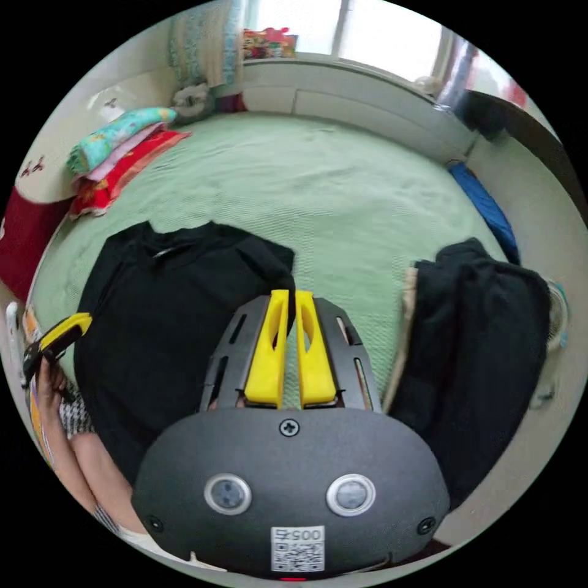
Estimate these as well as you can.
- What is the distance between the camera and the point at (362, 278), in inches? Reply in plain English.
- Approximately 12.4 inches.
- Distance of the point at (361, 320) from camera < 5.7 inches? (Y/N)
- N
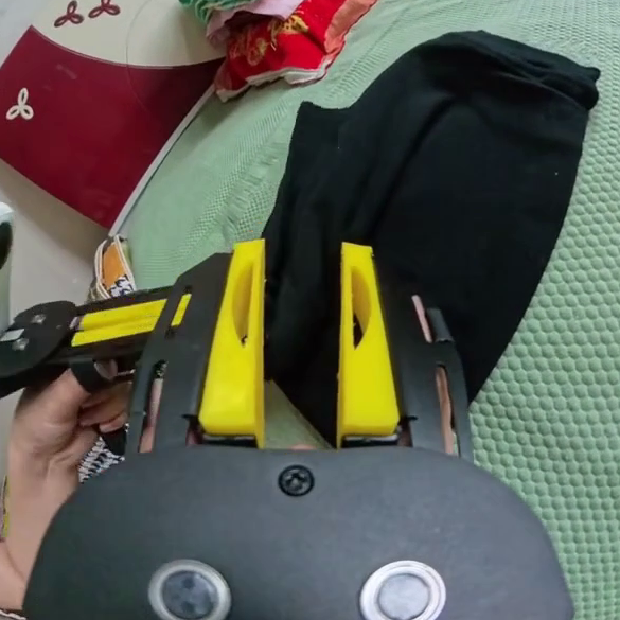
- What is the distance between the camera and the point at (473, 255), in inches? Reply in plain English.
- Approximately 7.2 inches.
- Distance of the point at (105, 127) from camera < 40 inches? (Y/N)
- Y
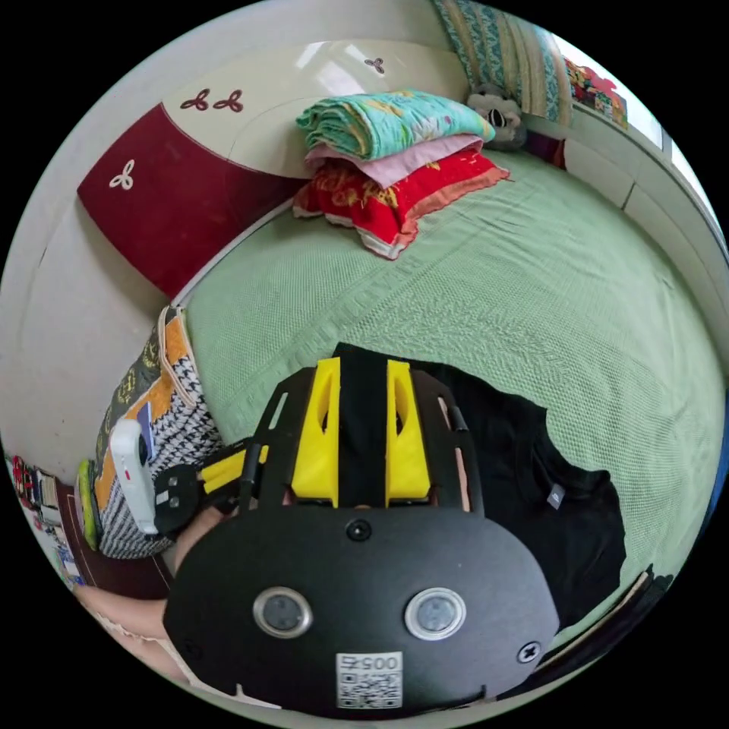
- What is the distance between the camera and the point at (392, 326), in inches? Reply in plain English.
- Approximately 15.4 inches.
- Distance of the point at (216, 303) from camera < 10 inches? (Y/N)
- N
